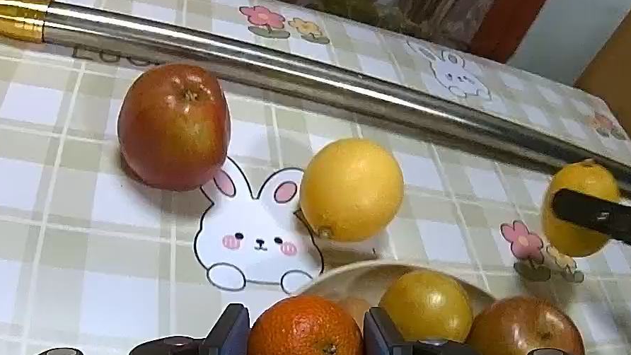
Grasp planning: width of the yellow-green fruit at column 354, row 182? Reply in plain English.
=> About 2.1 inches.
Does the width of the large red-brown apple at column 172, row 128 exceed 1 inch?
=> Yes.
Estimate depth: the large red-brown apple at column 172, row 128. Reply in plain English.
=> It's 9.7 inches away.
